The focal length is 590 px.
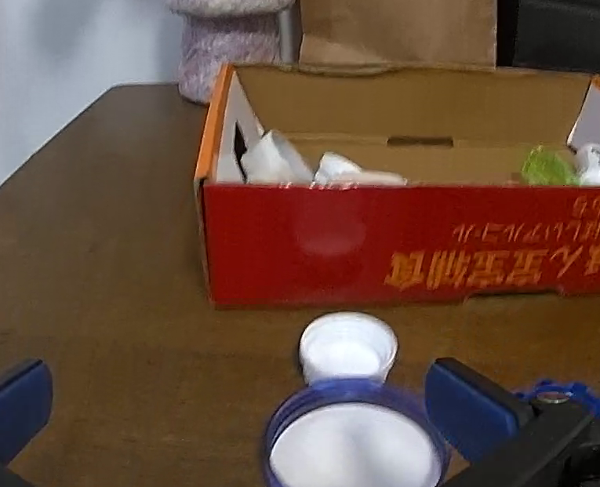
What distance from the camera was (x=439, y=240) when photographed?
0.28 meters

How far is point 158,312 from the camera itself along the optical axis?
0.948 feet

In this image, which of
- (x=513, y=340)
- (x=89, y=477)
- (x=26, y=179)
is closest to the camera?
(x=89, y=477)

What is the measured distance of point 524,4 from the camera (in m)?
0.50

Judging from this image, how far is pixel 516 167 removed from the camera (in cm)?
45.9

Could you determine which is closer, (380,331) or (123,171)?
(380,331)

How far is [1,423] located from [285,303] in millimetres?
196

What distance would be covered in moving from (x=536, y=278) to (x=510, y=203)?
2.10 inches

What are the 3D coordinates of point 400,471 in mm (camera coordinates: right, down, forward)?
(38, 84, 203)

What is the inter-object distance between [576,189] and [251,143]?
235 millimetres

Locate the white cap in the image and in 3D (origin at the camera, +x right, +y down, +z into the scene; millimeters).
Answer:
[347,345], at (21, 43, 248)

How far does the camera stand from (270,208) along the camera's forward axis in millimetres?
261

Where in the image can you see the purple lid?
[355, 461]

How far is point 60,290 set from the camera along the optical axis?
302mm

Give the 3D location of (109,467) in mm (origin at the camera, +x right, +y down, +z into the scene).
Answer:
(-71, 87, 205)

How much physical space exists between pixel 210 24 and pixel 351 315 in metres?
0.38

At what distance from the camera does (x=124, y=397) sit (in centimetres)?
23.7

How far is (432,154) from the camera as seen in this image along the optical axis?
474 millimetres

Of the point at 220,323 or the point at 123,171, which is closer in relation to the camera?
the point at 220,323
